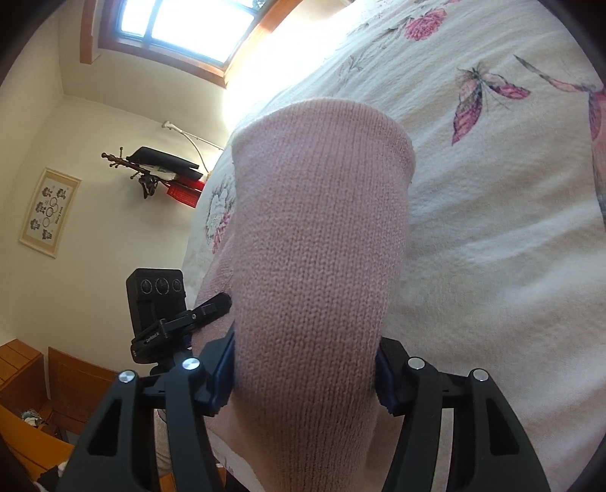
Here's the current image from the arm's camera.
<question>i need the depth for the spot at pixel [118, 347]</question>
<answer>174 cm</answer>
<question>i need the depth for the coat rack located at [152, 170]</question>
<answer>176 cm</answer>
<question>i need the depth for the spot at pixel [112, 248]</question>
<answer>179 cm</answer>
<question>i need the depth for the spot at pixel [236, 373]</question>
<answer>9 cm</answer>
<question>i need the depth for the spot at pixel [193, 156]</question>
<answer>236 cm</answer>
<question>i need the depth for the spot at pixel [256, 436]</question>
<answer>9 cm</answer>
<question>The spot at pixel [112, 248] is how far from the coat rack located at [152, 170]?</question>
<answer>90 cm</answer>
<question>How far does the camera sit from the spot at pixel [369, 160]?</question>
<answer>10 cm</answer>
